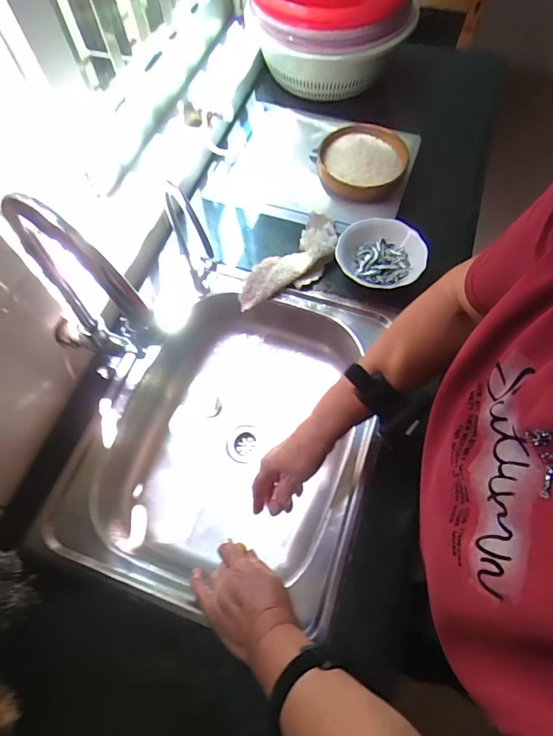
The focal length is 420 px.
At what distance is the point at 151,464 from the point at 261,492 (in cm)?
23.8

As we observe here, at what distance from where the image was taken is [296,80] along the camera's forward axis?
81.7 centimetres

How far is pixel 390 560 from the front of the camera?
0.532 meters

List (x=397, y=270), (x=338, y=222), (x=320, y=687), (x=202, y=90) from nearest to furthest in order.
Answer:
(x=320, y=687) → (x=397, y=270) → (x=338, y=222) → (x=202, y=90)

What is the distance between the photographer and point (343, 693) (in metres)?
0.335

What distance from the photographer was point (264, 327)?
0.749 metres

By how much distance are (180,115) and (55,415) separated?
605 millimetres

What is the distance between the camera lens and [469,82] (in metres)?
1.407

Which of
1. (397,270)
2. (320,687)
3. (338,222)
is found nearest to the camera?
(320,687)

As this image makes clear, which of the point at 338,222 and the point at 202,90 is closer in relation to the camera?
the point at 338,222

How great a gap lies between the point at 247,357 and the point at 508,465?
53.2 centimetres

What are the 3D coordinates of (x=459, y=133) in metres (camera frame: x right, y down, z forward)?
(0.679, -0.875, 1.563)

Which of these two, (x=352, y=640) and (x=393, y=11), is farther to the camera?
(x=393, y=11)

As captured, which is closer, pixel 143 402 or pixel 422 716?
pixel 422 716

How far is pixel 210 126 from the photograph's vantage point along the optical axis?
0.771 m

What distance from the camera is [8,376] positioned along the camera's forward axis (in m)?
0.537

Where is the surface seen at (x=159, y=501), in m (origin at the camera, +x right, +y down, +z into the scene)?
(-0.184, 0.211, 0.662)

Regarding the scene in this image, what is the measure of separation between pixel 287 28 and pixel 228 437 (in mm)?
729

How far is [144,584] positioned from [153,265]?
1.632 feet

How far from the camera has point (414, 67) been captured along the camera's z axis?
124.4 cm

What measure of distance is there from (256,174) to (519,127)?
139.0 centimetres

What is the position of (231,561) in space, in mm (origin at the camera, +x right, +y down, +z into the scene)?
(-54, 230, 497)

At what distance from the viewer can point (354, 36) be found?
0.737 meters
